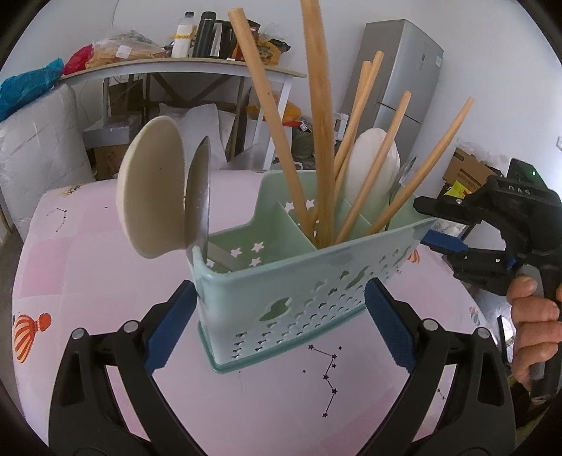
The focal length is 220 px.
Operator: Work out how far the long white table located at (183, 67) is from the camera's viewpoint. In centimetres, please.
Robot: Maybe 56.6 centimetres.
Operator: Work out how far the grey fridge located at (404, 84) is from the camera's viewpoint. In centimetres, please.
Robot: Maybe 134.7 centimetres.
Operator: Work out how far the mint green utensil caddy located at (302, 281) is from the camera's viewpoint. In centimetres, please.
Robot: Maybe 9.7 centimetres.
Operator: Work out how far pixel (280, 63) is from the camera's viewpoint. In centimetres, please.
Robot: Maybe 157.4 centimetres.
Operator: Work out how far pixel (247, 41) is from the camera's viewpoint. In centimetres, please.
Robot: Maybe 6.4 centimetres.
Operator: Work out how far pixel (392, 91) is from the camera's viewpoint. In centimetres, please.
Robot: Maybe 137.8 centimetres.
